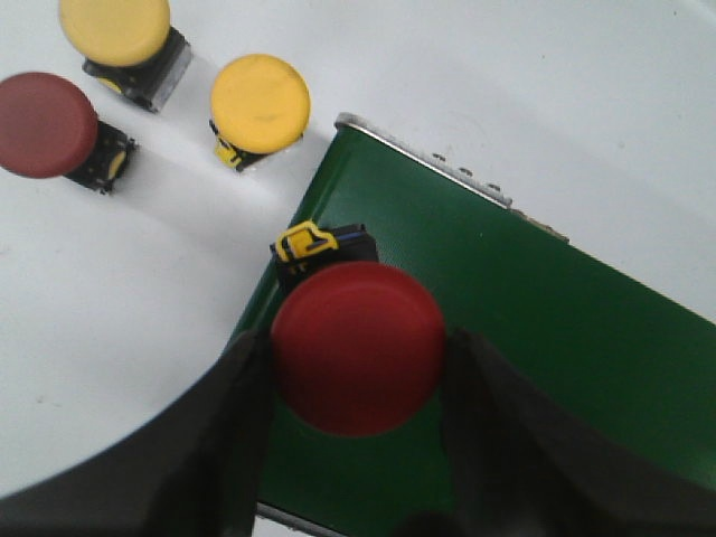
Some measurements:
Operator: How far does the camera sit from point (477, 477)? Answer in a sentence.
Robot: Seen from the camera, point (477, 477) lies at a depth of 10 cm.
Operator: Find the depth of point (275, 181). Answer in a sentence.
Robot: From where the picture was taken, point (275, 181) is about 28 cm away.
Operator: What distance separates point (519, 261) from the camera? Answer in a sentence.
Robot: The distance between the camera and point (519, 261) comes out to 24 cm.
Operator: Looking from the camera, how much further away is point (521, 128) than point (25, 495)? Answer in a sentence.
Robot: The distance from the camera to point (521, 128) exceeds that to point (25, 495) by 25 cm.
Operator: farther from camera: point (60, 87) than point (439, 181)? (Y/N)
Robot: N
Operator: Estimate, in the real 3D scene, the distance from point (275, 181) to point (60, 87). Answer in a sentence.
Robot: Point (275, 181) and point (60, 87) are 11 cm apart.
